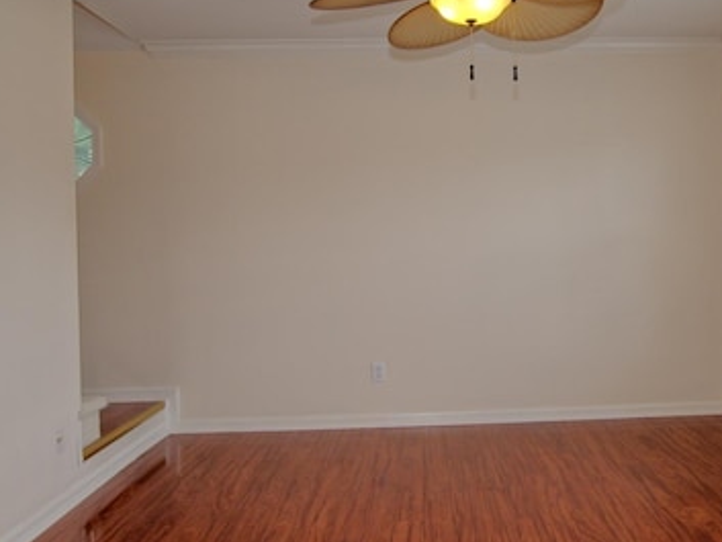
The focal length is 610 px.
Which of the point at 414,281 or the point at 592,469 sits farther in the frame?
the point at 414,281

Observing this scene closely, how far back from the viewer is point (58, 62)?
320 cm

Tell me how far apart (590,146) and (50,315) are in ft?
11.0

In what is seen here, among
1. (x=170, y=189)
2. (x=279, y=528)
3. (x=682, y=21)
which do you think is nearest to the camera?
(x=279, y=528)

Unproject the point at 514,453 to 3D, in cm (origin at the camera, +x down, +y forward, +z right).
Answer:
(109, 365, 94)

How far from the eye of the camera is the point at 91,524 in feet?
10.4

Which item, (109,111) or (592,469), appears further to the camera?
(109,111)

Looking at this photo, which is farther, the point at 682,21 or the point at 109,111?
the point at 109,111

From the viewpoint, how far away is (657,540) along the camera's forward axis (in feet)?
8.16

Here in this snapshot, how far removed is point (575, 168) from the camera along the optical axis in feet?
13.5

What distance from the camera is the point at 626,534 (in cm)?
256

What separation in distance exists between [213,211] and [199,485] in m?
1.79

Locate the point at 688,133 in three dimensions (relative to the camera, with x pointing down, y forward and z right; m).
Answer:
(-0.98, 4.03, 2.33)

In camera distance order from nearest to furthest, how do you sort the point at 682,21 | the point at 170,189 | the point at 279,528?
the point at 279,528 < the point at 682,21 < the point at 170,189

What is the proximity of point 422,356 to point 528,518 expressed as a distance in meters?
1.63

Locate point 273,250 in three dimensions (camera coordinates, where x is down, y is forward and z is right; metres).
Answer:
(-0.15, 4.37, -0.57)

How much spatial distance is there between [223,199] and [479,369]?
2116 mm

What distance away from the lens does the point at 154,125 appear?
14.5 feet

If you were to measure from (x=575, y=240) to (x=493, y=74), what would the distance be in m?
1.30

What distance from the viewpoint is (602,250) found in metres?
4.13

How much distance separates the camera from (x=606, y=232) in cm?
413

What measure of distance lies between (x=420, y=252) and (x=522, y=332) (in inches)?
35.9

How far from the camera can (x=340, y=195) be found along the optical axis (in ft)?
14.1
